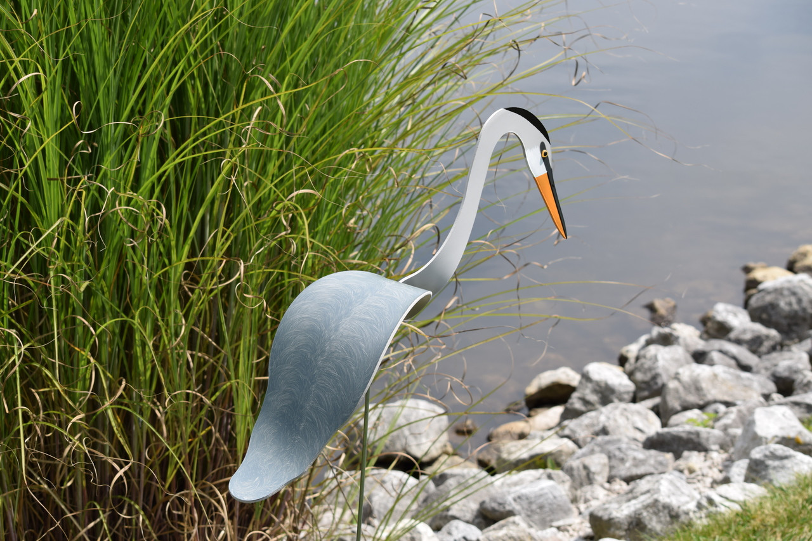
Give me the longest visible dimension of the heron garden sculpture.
about 2.4 ft
